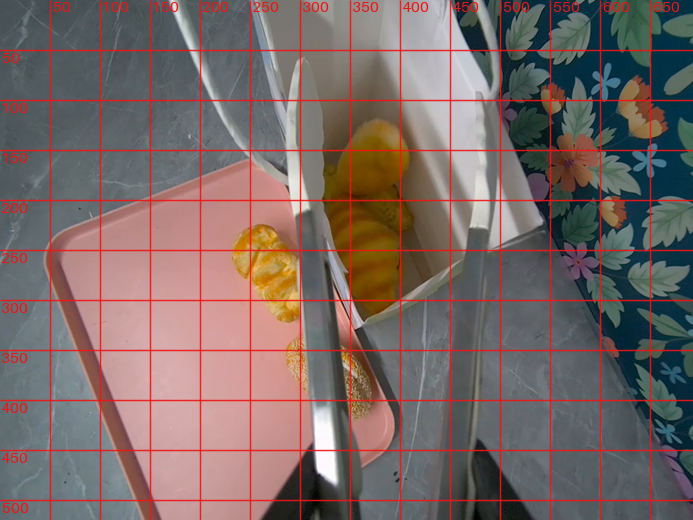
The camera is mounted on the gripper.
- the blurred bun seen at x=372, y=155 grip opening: 5.7 cm.
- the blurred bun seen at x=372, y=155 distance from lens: 29.3 cm.
